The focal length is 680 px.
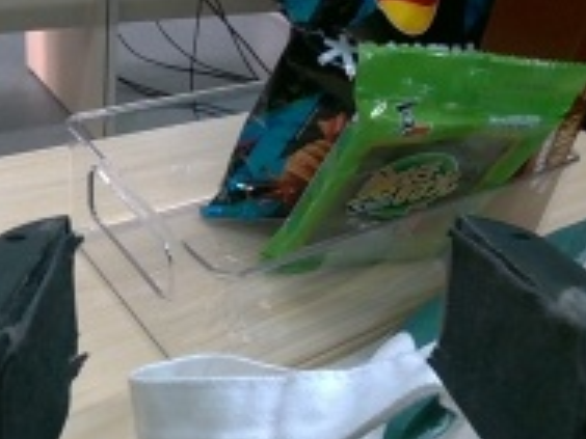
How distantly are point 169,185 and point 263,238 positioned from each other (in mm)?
69

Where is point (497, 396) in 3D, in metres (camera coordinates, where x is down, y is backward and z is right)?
(0.023, -0.093, 0.026)

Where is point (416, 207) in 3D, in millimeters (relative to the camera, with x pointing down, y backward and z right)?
(-7, -363, 62)

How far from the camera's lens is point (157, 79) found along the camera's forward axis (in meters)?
2.123

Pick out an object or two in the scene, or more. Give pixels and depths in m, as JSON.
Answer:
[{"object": "white bag handle", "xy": [282, 406], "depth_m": 0.185}]

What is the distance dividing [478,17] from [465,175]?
4.11 inches

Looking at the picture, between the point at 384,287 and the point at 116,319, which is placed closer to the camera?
the point at 116,319

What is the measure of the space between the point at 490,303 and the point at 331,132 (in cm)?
29.2

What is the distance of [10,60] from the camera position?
6.887 feet

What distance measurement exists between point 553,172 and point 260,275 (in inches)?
8.16

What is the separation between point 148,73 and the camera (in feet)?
7.074

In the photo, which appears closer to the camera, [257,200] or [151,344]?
[151,344]

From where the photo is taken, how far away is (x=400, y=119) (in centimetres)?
29.7

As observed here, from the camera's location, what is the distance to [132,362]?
320 mm

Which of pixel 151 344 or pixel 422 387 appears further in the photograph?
pixel 151 344

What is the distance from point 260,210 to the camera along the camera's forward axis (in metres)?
0.414

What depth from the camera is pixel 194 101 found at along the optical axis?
1.326ft

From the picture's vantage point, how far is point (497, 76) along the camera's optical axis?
0.309 m
